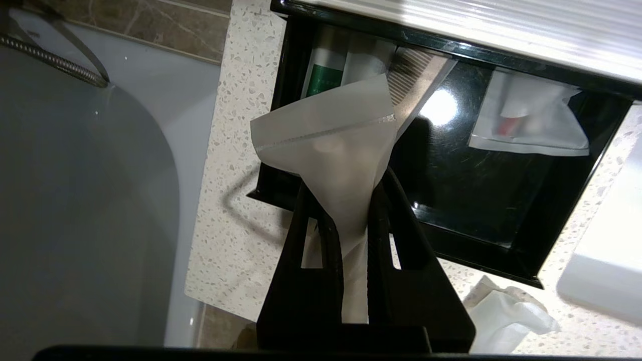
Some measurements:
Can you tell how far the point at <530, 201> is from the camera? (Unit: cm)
23.7 centimetres from the camera.
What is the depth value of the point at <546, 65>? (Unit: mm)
168 millimetres from the camera.
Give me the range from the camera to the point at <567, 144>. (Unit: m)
0.199 metres or so.
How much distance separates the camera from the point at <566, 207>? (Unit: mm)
Maybe 202 millimetres.
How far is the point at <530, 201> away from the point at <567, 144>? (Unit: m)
Best guess: 0.053 metres.
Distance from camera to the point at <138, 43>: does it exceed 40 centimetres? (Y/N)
Y
